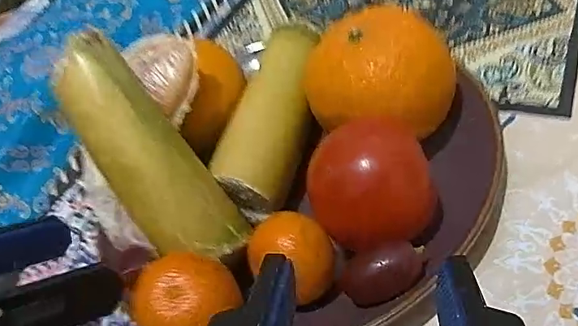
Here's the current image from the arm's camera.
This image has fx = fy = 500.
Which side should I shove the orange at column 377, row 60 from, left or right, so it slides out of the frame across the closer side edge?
left

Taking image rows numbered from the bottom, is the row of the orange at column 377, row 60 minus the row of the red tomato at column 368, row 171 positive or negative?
positive

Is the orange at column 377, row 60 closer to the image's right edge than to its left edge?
yes

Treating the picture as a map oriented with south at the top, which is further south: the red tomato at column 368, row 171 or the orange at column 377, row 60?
the orange

